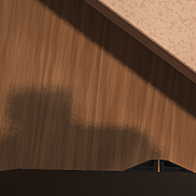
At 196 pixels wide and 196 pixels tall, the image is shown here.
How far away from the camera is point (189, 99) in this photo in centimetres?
18.8

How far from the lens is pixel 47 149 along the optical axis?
0.22 m

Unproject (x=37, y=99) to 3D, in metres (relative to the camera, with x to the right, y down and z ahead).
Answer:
(-0.045, 0.000, 0.217)

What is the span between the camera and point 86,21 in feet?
0.67

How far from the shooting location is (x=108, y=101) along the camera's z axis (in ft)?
0.67

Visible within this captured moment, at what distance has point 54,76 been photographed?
21.2cm

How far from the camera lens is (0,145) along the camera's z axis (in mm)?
227

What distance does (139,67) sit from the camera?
19.6 cm

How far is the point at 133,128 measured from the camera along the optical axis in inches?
7.91

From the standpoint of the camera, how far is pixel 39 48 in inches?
8.40
